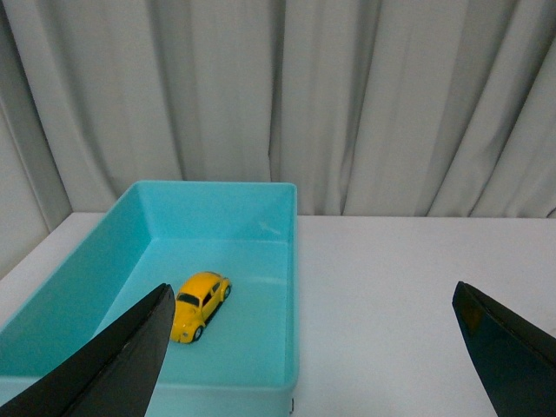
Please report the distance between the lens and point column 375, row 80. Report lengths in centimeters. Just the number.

45.4

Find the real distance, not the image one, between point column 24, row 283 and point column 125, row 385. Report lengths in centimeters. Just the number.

51.0

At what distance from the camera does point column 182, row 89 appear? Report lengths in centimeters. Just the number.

46.5

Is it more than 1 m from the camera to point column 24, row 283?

Nope

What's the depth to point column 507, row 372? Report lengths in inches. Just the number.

3.2

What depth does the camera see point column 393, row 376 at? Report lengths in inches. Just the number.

14.1

